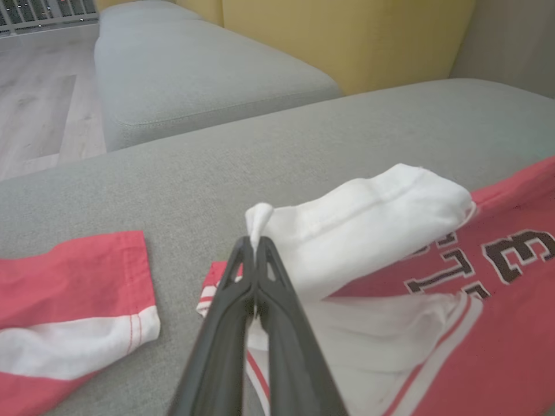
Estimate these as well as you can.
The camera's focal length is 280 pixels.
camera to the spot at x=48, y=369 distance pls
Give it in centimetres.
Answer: 15.1
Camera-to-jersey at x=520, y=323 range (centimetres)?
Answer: 20.1
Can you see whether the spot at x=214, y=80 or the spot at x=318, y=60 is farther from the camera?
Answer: spot at x=318, y=60
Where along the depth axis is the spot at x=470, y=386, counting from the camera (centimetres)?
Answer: 17.1
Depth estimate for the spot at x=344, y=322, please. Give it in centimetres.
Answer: 18.7
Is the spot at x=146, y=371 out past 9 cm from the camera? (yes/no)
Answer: yes
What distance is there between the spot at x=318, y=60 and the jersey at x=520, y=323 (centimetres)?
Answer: 77.5
